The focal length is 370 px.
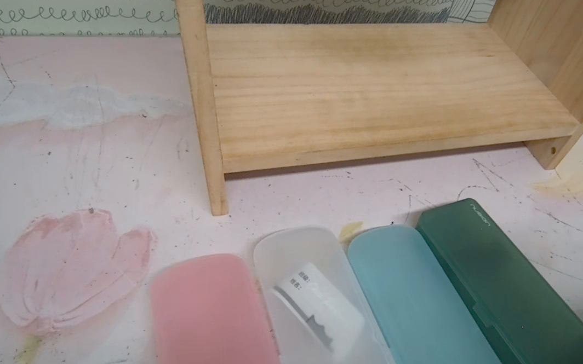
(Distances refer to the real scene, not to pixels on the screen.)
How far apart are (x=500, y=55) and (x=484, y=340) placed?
34.3 cm

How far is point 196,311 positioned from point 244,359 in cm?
4.9

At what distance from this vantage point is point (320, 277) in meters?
0.292

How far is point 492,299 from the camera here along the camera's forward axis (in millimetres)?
273

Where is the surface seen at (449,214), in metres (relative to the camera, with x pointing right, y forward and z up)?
(0.149, 0.330, -0.029)

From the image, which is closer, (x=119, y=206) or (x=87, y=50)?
(x=119, y=206)

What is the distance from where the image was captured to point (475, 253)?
0.993 feet

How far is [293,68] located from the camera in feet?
1.298

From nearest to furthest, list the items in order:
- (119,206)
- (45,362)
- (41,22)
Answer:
1. (45,362)
2. (119,206)
3. (41,22)

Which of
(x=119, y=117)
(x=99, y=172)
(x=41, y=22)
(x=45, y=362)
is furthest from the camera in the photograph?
(x=41, y=22)

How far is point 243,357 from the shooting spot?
0.814 feet

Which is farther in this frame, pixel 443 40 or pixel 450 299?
pixel 443 40

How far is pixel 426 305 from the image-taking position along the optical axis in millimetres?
277

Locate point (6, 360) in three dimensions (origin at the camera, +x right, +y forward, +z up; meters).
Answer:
(-0.191, 0.260, -0.115)

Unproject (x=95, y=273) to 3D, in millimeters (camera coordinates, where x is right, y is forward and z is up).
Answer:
(-154, 305, -70)

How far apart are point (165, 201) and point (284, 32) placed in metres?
0.221

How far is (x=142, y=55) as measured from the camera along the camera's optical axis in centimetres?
51.2

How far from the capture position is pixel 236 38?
424 millimetres

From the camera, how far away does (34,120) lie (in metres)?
0.421

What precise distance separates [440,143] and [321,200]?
125mm

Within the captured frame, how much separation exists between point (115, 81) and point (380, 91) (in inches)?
12.17

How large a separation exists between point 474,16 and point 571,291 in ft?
1.647

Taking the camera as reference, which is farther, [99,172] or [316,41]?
[316,41]
